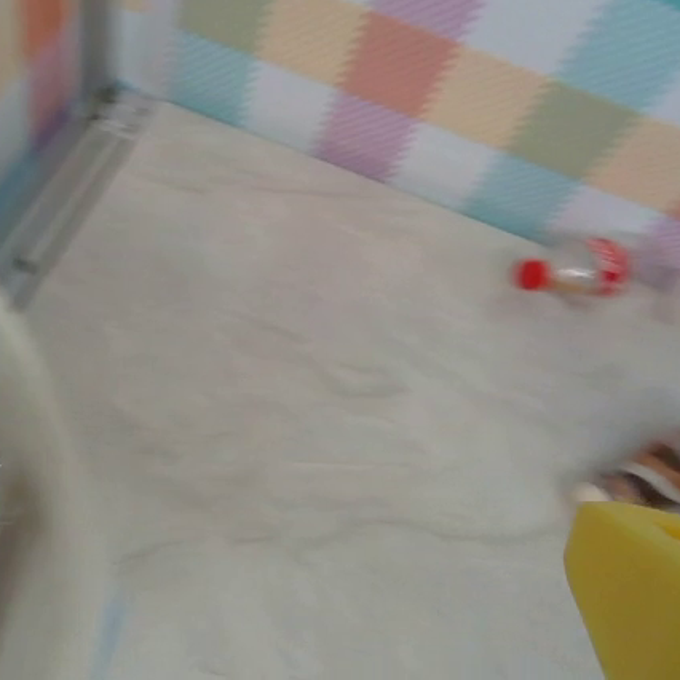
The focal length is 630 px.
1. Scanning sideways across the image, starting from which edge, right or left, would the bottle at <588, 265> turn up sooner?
right
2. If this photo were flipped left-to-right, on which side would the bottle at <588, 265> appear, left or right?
left
